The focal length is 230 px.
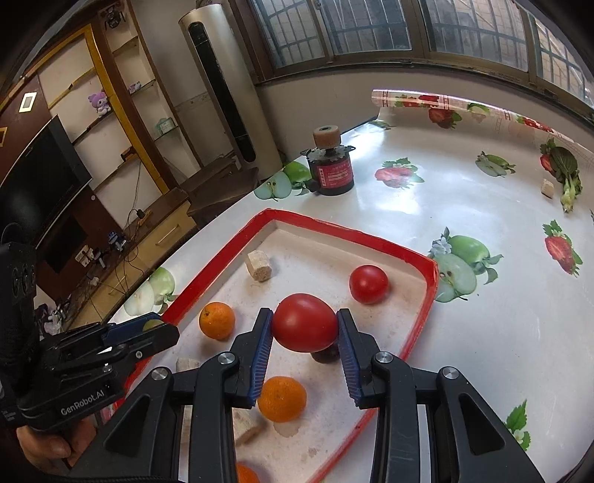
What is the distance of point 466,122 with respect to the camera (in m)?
0.318

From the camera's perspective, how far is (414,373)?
0.236 feet

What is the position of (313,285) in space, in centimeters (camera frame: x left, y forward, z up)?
(-1.0, 21.3, -2.8)

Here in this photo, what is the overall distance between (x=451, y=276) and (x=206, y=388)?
0.680 feet

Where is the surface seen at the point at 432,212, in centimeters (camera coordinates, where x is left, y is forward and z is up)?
(-15.2, 23.4, 5.1)

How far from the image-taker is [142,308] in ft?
0.803

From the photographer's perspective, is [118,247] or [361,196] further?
[118,247]

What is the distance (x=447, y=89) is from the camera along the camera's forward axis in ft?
2.391

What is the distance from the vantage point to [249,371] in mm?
75

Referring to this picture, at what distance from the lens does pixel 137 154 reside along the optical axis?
4.405ft

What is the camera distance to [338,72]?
1080 mm

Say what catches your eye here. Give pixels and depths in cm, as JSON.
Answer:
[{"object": "bigger red tomato", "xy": [304, 323], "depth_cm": 10.5}]

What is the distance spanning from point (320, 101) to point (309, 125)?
0.260m

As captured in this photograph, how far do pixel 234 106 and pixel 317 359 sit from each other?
5.934ft

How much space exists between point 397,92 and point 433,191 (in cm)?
24.5

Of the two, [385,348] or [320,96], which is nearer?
[385,348]

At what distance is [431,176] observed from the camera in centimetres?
27.8

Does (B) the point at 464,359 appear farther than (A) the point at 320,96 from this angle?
No
